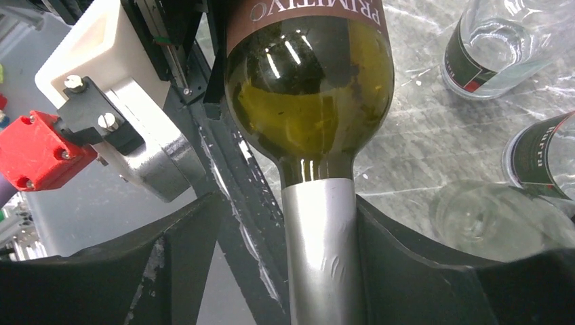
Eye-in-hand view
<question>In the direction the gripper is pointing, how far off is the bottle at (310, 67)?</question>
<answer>9 millimetres.</answer>
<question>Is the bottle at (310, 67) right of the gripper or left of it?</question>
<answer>Right.</answer>
